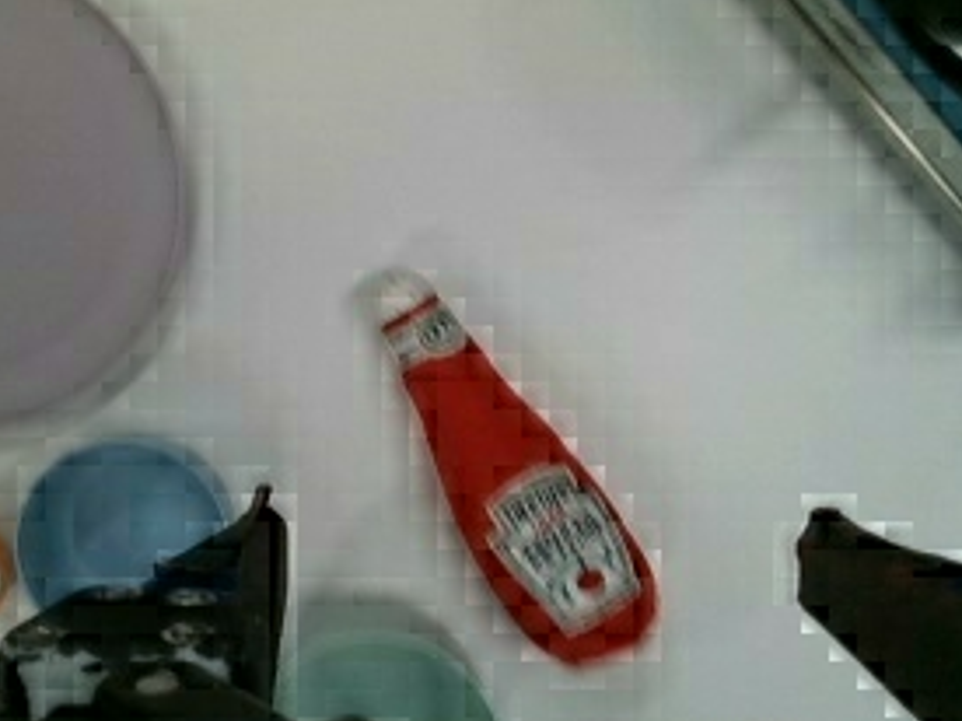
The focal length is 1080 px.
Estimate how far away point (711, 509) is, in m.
0.543
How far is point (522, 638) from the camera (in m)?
0.542
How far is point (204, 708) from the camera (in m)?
0.097
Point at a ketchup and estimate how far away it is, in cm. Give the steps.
Position in the image: (550, 540)
Edges: (450, 500), (554, 430)
Apparent span = √((554 − 450)² + (500 − 430)²) = 125 px
Real span ≈ 6.1 cm
Distance from the camera = focal length × real span / apparent span = 1080 × 6.1 / 125 = 52.7 cm
